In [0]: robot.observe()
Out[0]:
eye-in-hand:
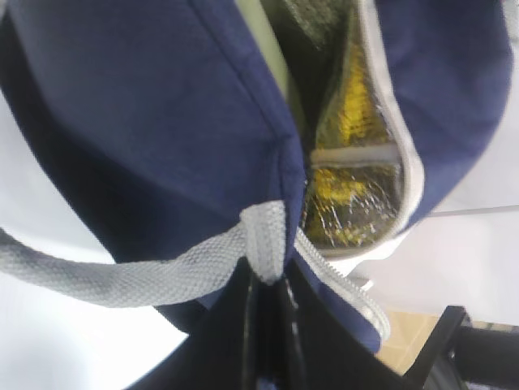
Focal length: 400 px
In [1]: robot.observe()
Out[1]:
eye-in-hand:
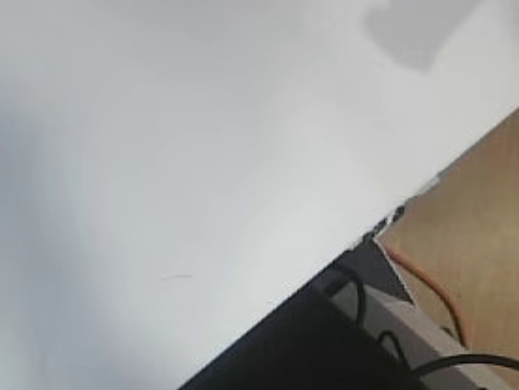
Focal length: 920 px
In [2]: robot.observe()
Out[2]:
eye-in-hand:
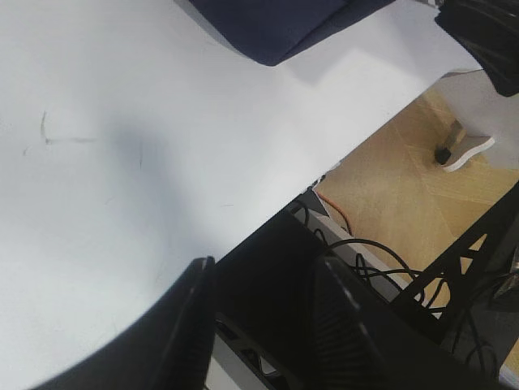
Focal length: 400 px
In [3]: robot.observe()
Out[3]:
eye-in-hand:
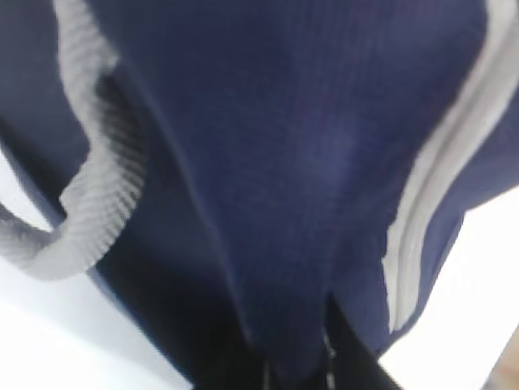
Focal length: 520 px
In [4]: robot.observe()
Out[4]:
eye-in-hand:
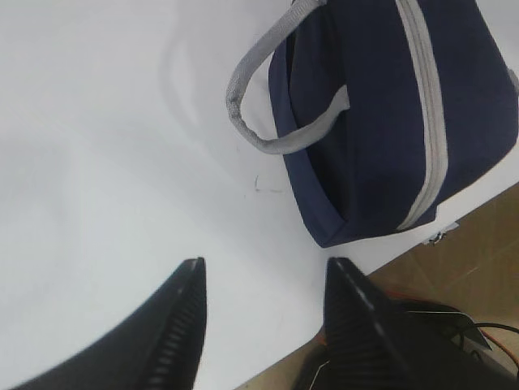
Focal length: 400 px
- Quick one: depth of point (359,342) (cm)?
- 8.7 centimeters
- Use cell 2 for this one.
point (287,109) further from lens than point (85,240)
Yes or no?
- yes
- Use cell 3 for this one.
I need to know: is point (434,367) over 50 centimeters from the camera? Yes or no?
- no
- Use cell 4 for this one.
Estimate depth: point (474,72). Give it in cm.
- 24.8 centimeters
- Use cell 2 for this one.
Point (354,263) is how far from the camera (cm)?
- 78.5 centimeters
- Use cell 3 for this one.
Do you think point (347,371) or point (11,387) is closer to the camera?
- point (347,371)
